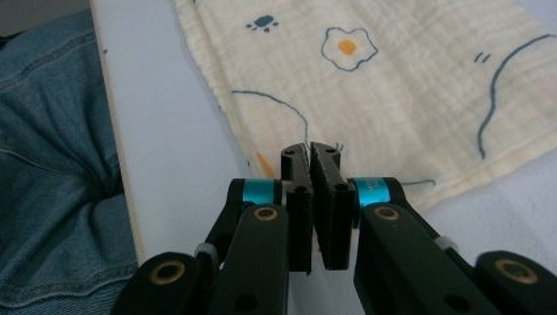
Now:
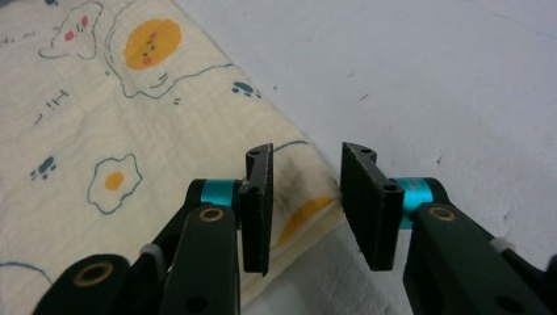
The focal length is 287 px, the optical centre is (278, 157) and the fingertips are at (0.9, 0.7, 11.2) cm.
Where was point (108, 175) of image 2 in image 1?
[339, 41]
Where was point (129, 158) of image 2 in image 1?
[359, 31]
